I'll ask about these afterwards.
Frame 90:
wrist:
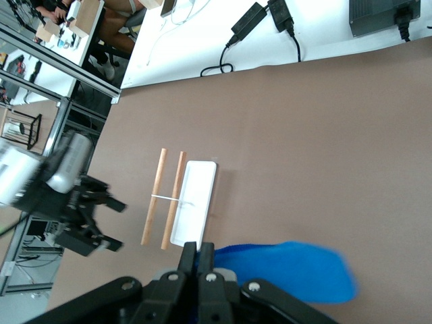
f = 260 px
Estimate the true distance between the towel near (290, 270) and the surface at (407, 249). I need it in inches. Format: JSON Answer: {"estimate_in": 15.5}
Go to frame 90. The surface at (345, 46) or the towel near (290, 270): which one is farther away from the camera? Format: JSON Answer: {"estimate": "surface at (345, 46)"}
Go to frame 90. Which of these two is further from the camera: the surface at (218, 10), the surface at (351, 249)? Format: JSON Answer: {"estimate": "surface at (218, 10)"}
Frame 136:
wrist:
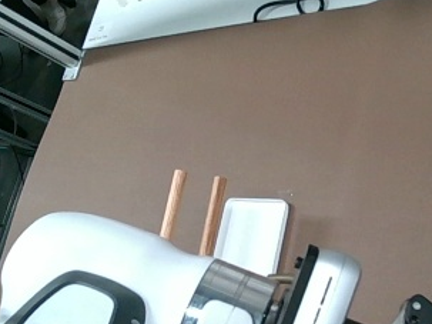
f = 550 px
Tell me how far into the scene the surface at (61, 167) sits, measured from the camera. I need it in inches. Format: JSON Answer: {"estimate_in": 45.8}
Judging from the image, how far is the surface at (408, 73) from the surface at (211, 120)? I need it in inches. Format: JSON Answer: {"estimate_in": 13.1}
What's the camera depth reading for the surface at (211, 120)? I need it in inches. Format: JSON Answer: {"estimate_in": 35.1}
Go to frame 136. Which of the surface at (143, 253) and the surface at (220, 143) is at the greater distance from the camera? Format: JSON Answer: {"estimate": "surface at (220, 143)"}
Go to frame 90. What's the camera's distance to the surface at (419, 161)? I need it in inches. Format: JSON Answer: {"estimate_in": 18.0}
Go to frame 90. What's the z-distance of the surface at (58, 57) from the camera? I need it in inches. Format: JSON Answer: {"estimate_in": 39.8}
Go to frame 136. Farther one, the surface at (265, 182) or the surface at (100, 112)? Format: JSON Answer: {"estimate": "surface at (100, 112)"}
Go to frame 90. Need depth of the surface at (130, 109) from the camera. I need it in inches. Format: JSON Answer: {"estimate_in": 43.7}
